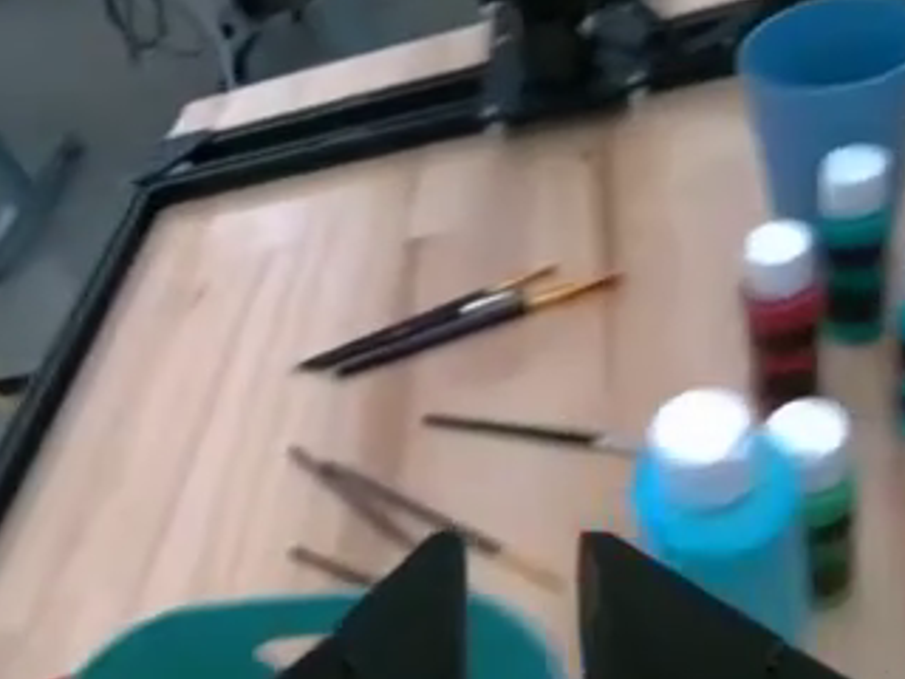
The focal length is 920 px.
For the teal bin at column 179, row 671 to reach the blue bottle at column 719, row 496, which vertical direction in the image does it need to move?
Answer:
Up
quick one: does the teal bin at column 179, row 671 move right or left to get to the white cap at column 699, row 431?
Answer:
Right
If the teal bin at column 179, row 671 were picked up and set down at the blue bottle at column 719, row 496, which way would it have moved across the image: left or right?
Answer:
Right
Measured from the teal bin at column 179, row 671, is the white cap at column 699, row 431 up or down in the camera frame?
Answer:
Up
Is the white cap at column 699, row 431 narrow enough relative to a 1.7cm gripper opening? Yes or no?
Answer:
No
